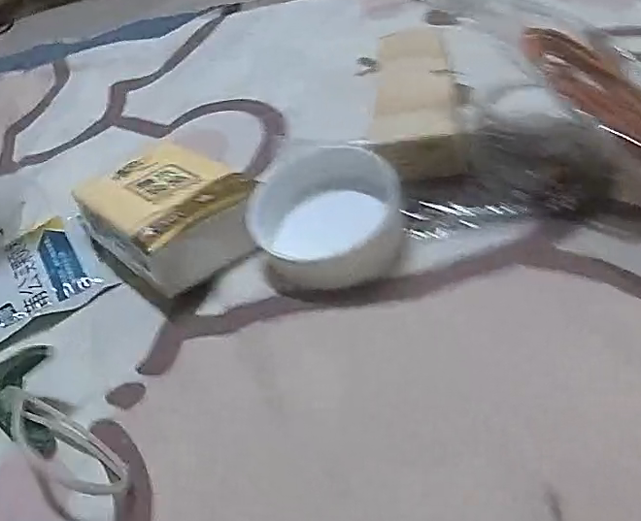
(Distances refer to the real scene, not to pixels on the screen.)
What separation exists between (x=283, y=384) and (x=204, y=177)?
0.091 meters

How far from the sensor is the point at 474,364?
0.526 ft

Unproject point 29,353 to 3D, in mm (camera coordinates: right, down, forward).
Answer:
(-107, 32, 201)

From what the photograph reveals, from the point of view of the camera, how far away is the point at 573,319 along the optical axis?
16.5 cm

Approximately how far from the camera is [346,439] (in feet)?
0.493

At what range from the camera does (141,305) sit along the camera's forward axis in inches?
8.30

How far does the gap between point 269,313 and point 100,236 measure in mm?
83

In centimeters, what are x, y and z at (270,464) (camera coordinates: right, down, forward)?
(-1.2, 5.2, 14.8)

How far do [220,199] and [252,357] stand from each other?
0.199 feet

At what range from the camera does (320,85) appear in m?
0.300

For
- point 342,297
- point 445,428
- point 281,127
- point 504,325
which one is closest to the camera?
point 445,428

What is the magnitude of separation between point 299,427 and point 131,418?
53 mm

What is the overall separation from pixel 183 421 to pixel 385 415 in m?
0.058

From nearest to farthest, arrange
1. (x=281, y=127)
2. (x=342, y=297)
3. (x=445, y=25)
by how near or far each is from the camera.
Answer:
(x=342, y=297) < (x=281, y=127) < (x=445, y=25)

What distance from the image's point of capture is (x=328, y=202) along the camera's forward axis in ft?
0.656

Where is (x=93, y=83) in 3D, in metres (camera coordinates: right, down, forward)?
(-0.142, -0.123, 0.368)

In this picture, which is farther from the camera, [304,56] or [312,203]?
[304,56]

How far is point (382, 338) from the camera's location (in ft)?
0.571

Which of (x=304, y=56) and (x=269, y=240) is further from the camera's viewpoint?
(x=304, y=56)

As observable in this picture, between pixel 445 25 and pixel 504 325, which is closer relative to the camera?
pixel 504 325

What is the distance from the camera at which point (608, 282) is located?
6.79 inches

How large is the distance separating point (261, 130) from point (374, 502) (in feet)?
0.634

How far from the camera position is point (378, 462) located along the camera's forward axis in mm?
143
